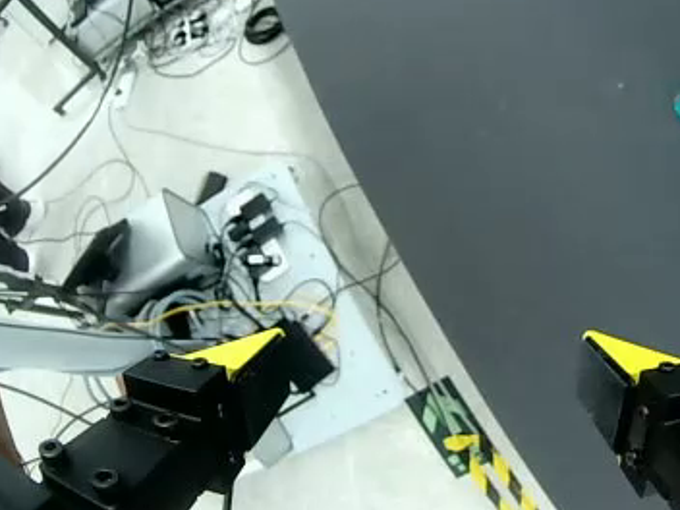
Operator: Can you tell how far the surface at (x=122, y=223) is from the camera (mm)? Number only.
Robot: 1038
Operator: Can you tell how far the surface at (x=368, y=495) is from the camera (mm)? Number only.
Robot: 1122
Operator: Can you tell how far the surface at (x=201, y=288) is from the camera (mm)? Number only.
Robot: 1174
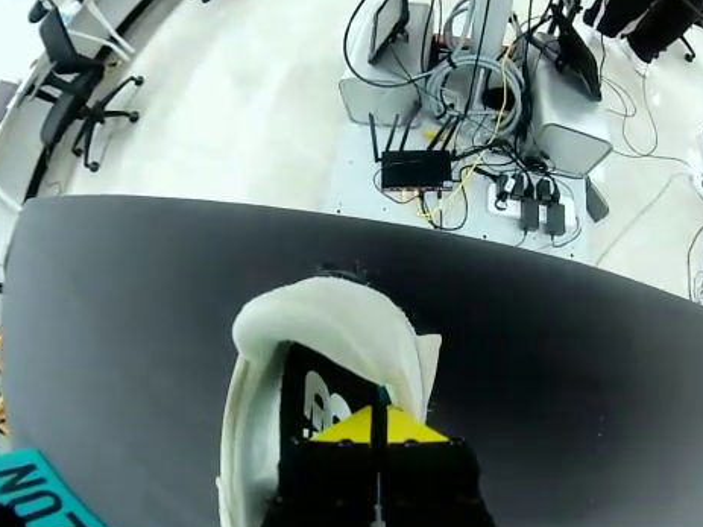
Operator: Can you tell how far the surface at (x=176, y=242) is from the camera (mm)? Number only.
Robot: 236
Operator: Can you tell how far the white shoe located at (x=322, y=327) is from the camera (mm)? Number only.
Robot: 110
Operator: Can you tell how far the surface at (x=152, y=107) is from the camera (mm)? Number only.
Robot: 1444
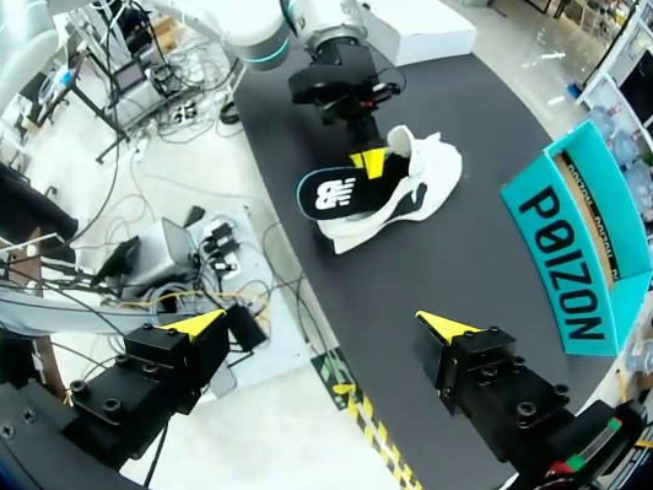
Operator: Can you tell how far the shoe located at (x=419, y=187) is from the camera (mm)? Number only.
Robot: 366
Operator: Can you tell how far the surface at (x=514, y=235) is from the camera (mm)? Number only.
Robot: 409
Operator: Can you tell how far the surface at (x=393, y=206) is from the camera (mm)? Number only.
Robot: 348
